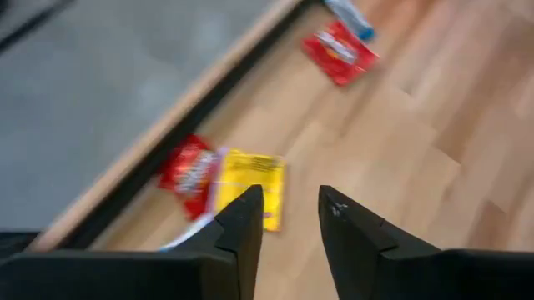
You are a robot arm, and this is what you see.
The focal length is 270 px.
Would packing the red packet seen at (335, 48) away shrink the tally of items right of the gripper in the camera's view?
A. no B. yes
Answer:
B
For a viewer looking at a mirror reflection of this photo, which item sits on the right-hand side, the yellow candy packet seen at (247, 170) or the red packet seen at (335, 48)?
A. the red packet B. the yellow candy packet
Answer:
B
